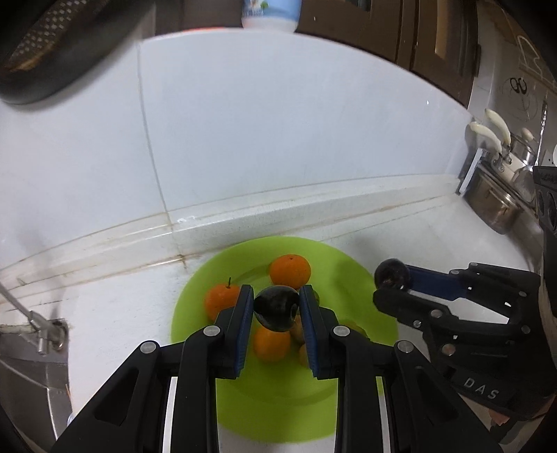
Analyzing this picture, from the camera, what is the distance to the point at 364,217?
32.9 centimetres

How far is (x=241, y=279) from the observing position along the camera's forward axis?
223 mm

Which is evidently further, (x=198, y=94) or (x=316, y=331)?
(x=198, y=94)

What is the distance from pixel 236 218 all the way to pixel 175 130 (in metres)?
0.121

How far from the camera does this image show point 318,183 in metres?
0.274

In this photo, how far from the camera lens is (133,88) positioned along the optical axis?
4.57 inches

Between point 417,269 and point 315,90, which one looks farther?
point 315,90

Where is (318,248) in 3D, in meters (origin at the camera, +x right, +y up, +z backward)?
(0.050, -0.014, -0.249)

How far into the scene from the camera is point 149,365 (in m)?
0.054

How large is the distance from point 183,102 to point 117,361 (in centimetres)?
25.6

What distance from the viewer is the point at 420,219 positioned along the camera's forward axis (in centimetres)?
34.6

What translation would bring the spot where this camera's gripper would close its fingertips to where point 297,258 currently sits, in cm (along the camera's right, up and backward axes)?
(2.2, 1.3, -8.4)

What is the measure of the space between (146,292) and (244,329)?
7.37 inches

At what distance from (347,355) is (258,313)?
0.200ft

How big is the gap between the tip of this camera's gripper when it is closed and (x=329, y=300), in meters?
0.107

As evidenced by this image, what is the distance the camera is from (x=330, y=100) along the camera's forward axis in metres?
0.195

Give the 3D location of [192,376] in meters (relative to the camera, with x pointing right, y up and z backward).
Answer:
(-0.025, -0.042, -0.051)

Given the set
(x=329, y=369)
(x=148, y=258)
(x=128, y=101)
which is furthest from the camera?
(x=148, y=258)

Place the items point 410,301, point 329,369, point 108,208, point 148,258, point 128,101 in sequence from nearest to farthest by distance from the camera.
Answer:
1. point 329,369
2. point 410,301
3. point 128,101
4. point 108,208
5. point 148,258

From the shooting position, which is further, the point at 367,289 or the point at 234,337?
the point at 367,289

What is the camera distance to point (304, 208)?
0.905ft

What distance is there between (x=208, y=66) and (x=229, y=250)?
190mm

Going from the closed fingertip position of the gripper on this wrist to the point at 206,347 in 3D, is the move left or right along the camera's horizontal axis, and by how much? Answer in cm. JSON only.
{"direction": "left", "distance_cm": 2.4}

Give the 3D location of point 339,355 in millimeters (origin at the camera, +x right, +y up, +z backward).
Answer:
(23, -43, -66)

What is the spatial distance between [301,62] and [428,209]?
15.53 inches

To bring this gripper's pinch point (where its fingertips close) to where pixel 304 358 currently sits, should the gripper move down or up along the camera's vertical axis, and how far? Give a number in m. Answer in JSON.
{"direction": "down", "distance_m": 0.066}

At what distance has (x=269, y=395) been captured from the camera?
14.3 centimetres
